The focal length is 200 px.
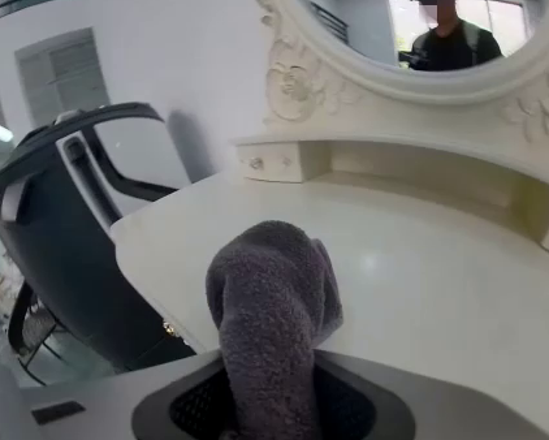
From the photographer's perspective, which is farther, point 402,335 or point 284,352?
point 402,335

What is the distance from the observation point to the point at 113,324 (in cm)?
48.0

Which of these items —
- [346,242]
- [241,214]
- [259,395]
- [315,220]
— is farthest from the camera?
[241,214]

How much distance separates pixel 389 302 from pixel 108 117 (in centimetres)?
73.2

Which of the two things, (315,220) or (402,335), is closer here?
(402,335)

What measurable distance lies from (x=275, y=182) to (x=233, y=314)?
34.4cm

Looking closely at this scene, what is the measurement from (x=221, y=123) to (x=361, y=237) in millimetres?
600

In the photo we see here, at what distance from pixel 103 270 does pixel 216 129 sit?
578 millimetres

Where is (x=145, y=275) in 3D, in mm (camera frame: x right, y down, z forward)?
(-154, 61, 202)

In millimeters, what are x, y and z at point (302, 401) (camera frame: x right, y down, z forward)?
(11, 70, 57)

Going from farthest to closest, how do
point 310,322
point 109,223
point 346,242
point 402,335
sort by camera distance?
point 109,223
point 346,242
point 402,335
point 310,322

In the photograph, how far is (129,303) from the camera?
51.8cm

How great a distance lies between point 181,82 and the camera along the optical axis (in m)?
0.667

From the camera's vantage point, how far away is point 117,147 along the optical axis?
475 mm

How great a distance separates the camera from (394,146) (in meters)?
0.330

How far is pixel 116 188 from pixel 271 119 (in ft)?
1.503

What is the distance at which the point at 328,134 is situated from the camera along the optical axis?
0.282 m

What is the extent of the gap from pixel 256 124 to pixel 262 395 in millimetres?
575

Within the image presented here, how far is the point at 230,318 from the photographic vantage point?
74mm

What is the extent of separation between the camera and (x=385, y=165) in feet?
1.155

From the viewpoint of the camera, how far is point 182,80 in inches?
25.86

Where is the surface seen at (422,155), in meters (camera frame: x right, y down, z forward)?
(0.257, -0.122, 0.302)
